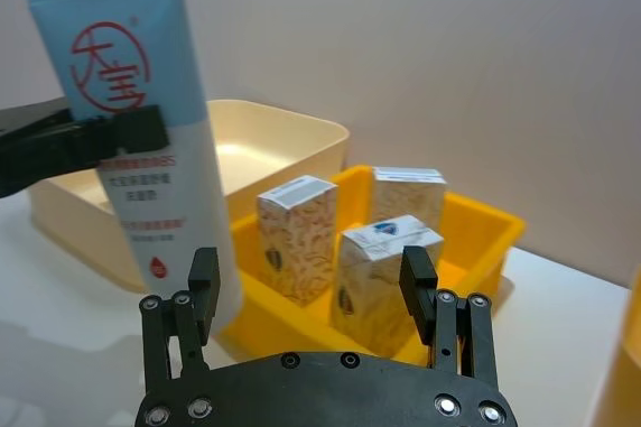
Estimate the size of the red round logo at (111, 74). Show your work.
True size ≈ 3.6 cm
Edge pixels: (98, 22), (120, 111)
Size in the image = √((120 − 98)² + (111 − 22)²) = 92 px
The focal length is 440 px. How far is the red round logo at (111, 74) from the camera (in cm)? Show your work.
Distance from the camera = focal length × true size ÷ size in the image = 440 × 3.6 ÷ 92 = 17.2 cm
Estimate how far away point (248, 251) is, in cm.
37.3
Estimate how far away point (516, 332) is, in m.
0.364
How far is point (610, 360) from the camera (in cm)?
33.9
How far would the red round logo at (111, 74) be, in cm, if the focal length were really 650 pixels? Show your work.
Distance from the camera = focal length × true size ÷ size in the image = 650 × 3.6 ÷ 92 = 25.4 cm
